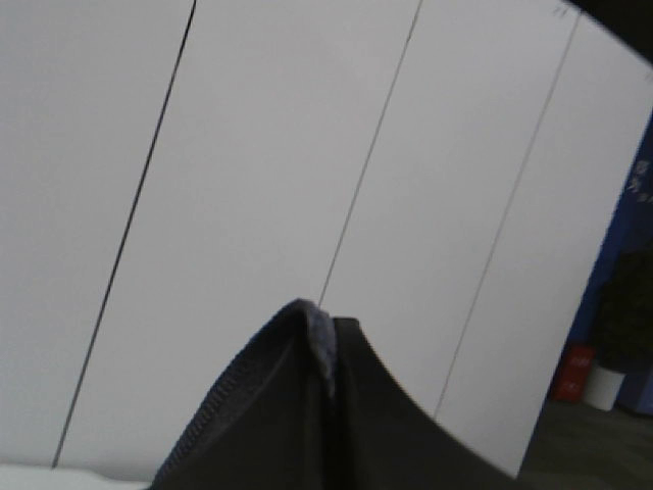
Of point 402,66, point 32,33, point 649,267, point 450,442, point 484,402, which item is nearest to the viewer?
point 450,442

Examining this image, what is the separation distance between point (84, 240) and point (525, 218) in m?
1.000

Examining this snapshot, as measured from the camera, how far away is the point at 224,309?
0.981m

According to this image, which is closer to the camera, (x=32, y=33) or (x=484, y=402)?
(x=32, y=33)

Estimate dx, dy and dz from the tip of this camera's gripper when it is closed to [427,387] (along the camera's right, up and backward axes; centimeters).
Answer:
(25.0, -36.9, -110.9)

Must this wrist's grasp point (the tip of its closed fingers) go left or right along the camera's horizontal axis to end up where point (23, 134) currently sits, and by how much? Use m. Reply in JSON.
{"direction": "left", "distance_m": 0.469}

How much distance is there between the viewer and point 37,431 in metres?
0.888

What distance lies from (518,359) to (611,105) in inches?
27.99

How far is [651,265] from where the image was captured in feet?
16.683

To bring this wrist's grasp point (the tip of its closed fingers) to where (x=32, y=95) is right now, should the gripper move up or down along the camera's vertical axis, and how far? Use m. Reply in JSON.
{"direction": "up", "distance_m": 0.229}

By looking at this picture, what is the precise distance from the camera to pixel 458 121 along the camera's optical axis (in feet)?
3.705

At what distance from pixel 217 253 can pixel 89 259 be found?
8.60 inches

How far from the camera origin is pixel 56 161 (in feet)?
2.686

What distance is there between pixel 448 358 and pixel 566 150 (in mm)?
604

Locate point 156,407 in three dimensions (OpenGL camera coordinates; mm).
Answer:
(-318, -351, -962)

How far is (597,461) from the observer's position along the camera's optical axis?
12.206ft

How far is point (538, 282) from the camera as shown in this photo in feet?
4.372

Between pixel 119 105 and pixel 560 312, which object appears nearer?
pixel 119 105

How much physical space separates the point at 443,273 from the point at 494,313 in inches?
8.21

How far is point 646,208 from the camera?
524.6 cm

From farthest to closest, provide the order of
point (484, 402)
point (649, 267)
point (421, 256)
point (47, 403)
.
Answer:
point (649, 267), point (484, 402), point (421, 256), point (47, 403)

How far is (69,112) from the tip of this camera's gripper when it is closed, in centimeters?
83.0

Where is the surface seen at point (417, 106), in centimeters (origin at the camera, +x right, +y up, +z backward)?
(20.0, 24.8, -107.8)

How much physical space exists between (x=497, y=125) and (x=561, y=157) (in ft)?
0.762

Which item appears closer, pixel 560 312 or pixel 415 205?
pixel 415 205

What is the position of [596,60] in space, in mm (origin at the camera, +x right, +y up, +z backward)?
(680, 405, -1272)

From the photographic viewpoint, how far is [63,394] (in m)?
0.893
